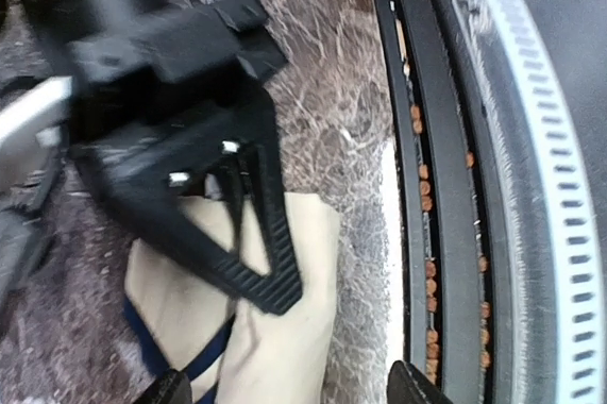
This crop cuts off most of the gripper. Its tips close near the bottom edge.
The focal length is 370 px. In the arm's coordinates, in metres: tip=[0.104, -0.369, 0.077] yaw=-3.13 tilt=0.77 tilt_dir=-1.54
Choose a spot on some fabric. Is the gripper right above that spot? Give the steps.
Fabric: at (251, 360)
Spot straight below the gripper: (291, 369)
Gap right in the image ≈ -0.016 m
Gap up in the image ≈ 0.003 m
Image right, in the arm's axes = (cos(yaw), sin(yaw)) = (cos(-3.13), sin(-3.13)) = (-1.000, -0.012)
Image up, in the arm's axes = (-sin(yaw), cos(yaw)) = (0.012, -1.000)
Move = gap right × image right + gap up × image up = -0.016 × (-1.000, -0.012) + 0.003 × (0.012, -1.000) = (0.016, -0.003) m
Target = tip + move = (0.104, -0.369) + (0.016, -0.003) = (0.120, -0.372) m
Length of the move = √(0.016² + (-0.003)²) = 0.016 m
Lined up (within 0.02 m)? 0.016 < 0.02, so yes
